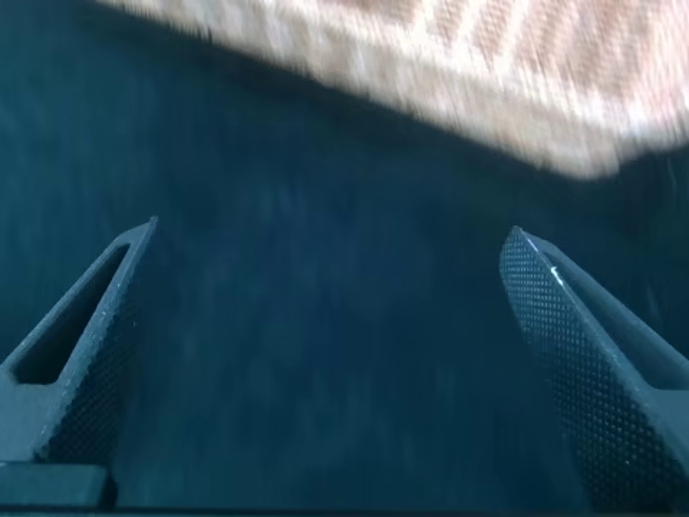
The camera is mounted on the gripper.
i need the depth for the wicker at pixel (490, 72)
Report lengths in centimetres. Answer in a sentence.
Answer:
I'd estimate 24.0 cm.
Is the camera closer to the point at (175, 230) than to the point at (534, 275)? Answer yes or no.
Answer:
no
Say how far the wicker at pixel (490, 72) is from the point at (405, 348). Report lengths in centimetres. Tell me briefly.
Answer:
Straight line: 15.8 cm.
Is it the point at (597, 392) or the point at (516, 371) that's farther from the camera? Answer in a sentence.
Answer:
It would be the point at (516, 371).
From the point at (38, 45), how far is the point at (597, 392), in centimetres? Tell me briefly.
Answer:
Somewhere around 36.4 cm.
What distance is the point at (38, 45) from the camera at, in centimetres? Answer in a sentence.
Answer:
I'd estimate 29.2 cm.
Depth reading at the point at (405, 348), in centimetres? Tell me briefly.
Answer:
28.6 cm or so.
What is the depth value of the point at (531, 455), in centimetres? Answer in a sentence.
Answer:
It's roughly 28.3 cm from the lens.
